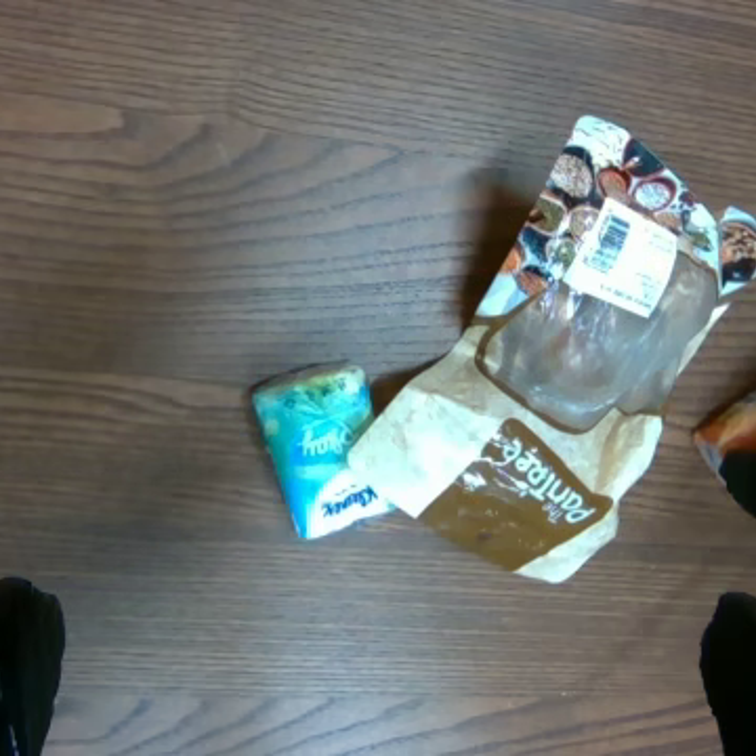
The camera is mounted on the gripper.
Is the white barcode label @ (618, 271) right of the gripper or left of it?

Right.

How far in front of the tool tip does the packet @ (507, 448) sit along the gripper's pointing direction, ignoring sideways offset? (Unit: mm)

190mm.

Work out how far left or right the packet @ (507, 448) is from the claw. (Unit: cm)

Right 5.8cm.

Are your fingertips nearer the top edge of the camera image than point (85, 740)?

Yes.

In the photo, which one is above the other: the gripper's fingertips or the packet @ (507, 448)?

The packet @ (507, 448).

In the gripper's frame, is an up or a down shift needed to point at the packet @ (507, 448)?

Down.

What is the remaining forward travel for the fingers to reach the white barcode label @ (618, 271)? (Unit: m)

0.216m.

